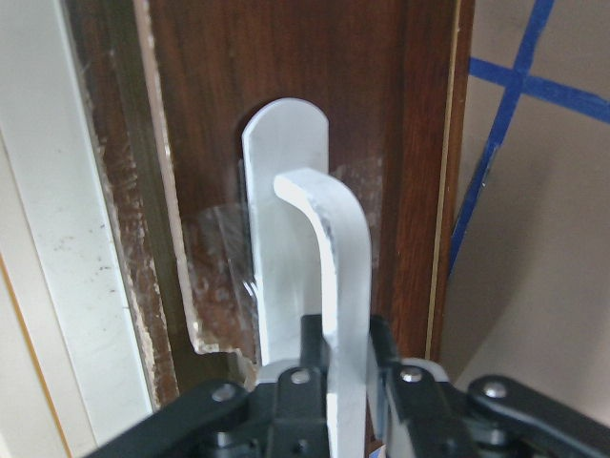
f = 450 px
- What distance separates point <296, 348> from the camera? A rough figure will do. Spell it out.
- Sixteen centimetres
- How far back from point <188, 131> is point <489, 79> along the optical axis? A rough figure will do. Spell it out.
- Thirteen centimetres
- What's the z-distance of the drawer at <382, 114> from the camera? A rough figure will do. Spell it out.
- Twenty centimetres
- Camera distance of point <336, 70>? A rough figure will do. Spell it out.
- Fifteen centimetres
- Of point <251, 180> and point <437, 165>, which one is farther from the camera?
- Point <437, 165>
